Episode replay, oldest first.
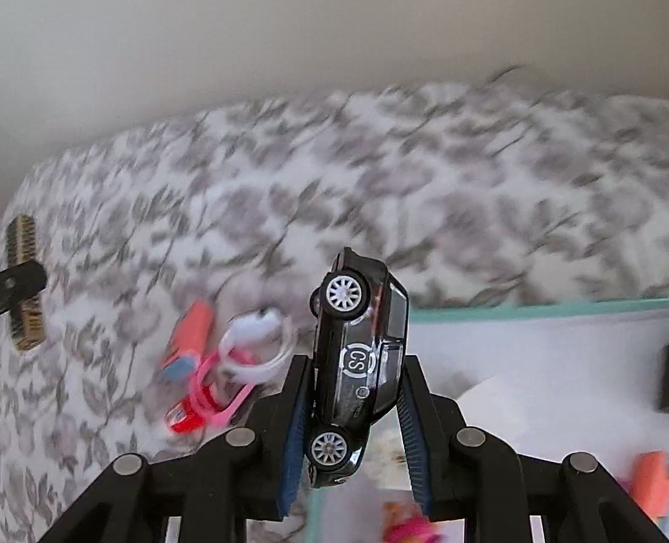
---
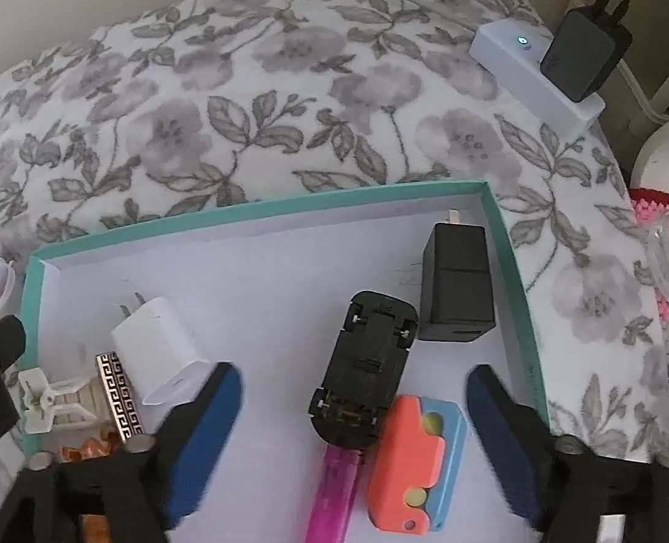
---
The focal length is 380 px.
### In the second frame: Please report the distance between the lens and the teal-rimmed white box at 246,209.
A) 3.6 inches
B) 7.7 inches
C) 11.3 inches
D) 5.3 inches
B

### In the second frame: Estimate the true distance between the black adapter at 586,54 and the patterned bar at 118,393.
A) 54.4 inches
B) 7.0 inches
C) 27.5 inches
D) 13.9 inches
D

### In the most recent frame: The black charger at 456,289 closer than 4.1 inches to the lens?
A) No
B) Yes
A

